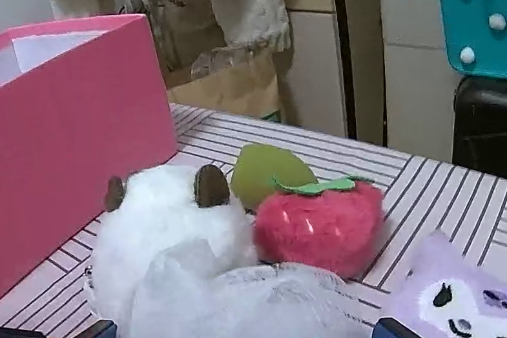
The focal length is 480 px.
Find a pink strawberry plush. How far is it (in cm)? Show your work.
Position in the image: (321, 224)
Edge pixels: (258, 208), (377, 233)
Size in the image = √((377 - 258)² + (233 - 208)²) = 122 px
True size ≈ 5.8 cm
Depth = focal length · true size / size in the image = 480 · 5.8 / 122 = 22.8 cm
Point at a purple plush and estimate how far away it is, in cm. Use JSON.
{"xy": [447, 300], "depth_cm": 16.0}
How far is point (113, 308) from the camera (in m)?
0.170
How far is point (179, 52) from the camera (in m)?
1.385
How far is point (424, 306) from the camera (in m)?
0.162
